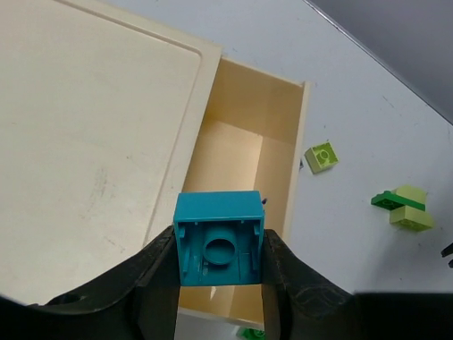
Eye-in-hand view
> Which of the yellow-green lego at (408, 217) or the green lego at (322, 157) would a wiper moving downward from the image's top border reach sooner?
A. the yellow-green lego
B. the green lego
B.
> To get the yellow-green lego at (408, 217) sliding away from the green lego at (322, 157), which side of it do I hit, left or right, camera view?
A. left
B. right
A.
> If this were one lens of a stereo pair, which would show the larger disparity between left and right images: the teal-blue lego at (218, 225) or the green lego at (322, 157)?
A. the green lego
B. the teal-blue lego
B.
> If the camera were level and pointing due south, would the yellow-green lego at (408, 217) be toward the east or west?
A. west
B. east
A.
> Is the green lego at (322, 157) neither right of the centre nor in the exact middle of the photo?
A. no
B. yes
A.
